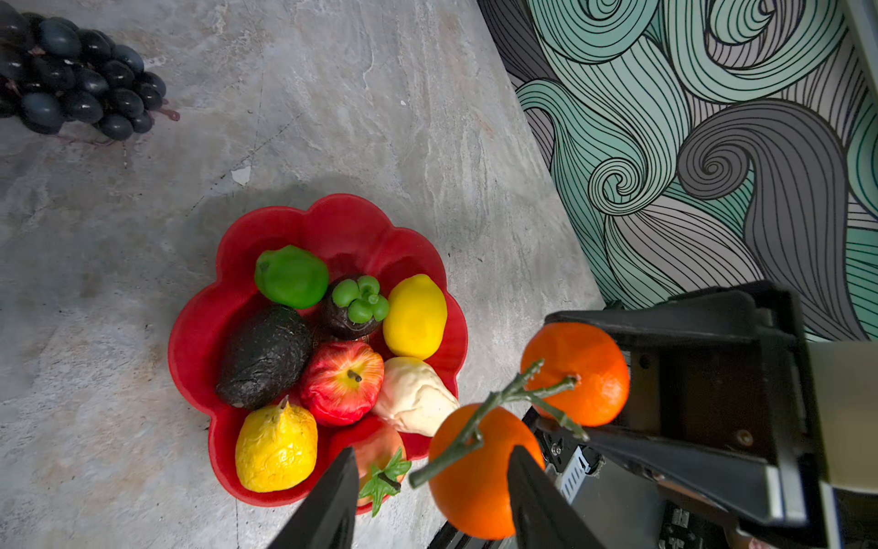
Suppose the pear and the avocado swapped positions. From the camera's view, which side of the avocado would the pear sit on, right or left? left
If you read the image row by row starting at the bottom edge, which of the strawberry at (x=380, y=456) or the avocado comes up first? the strawberry
